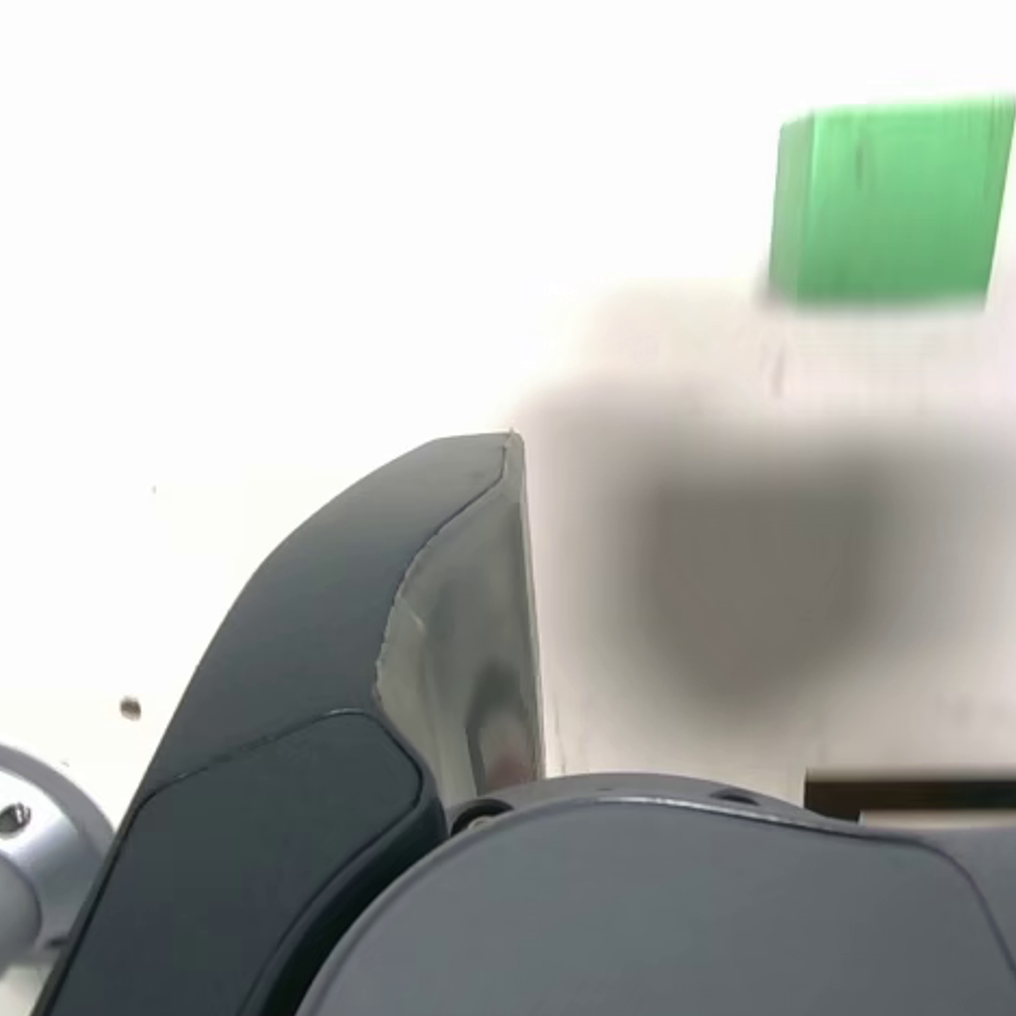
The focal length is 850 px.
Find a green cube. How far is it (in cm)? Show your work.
Location: (889, 193)
Edge pixels: (892, 107), (892, 302)
Apparent span = 302 - 107 = 195 px
Real span ~ 3.9 cm
Distance = focal length * real span / apparent span = 850 * 3.9 / 195 = 17.0 cm
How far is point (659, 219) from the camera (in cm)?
21.8
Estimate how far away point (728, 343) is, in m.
0.23
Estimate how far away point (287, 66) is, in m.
0.21
